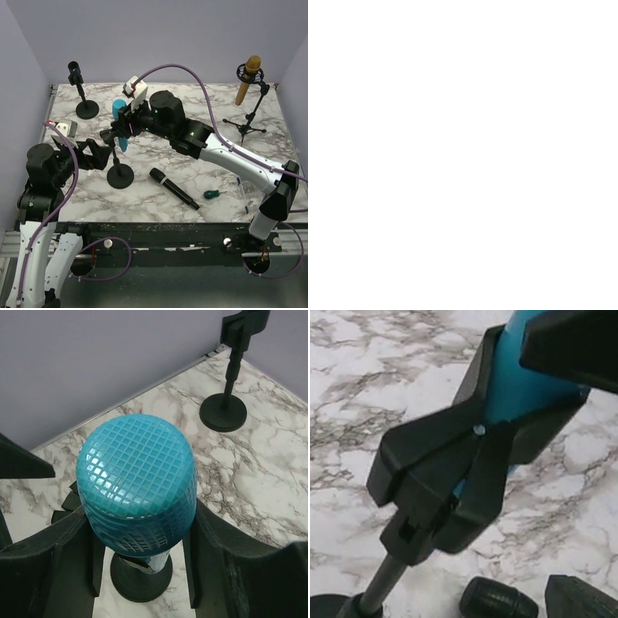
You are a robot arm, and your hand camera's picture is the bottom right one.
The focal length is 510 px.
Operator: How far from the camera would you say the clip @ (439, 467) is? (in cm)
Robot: 14.8 centimeters
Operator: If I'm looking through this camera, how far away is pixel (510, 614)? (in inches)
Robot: 17.0 inches
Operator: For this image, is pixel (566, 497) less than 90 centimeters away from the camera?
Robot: yes
